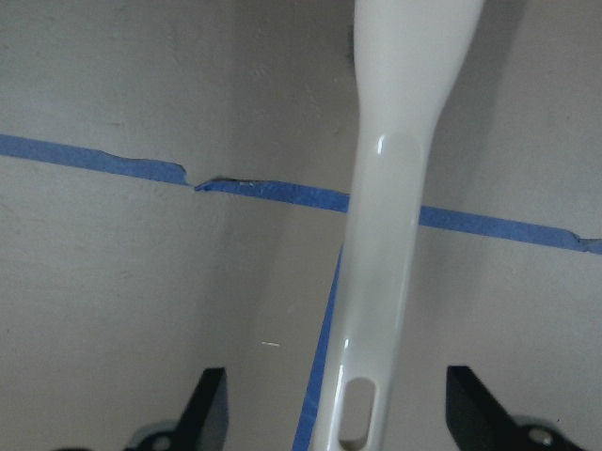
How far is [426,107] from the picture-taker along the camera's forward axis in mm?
150

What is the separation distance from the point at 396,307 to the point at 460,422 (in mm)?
49

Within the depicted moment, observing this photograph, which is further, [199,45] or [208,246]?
[208,246]

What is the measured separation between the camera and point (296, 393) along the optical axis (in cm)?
25.4

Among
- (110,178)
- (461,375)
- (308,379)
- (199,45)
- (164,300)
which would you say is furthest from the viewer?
(308,379)

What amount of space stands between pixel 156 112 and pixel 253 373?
0.492ft

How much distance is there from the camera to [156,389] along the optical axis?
0.26m

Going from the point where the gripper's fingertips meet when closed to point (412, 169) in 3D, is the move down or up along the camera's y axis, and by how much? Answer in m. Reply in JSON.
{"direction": "up", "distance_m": 0.078}

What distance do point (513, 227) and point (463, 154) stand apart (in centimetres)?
4.6

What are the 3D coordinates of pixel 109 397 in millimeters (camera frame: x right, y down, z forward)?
(-114, 101, 258)

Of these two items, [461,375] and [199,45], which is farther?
[199,45]

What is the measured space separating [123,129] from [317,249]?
0.10m

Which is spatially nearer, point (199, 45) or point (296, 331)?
point (199, 45)

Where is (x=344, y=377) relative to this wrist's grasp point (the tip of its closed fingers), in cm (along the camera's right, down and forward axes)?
(0.4, 0.1, 0.9)

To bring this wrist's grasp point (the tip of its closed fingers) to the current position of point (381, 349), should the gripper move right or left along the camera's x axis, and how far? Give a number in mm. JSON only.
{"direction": "right", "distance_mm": 19}

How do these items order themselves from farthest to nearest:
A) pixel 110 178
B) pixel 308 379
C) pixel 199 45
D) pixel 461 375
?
pixel 308 379, pixel 110 178, pixel 199 45, pixel 461 375

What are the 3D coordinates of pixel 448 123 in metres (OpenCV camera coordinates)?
(0.063, -0.045, 0.189)

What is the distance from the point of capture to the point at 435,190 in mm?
202

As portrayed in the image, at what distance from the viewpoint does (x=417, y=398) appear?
254 millimetres

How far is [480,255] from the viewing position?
215 millimetres

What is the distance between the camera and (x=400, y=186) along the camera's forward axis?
156mm

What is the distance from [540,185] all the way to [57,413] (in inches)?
11.70

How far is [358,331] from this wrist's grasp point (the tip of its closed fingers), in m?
0.02

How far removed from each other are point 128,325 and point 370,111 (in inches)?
6.84

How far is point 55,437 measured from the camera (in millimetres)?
273

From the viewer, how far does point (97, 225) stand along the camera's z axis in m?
0.21

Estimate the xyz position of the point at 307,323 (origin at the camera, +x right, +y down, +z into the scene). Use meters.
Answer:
(0.003, 0.052, 0.234)
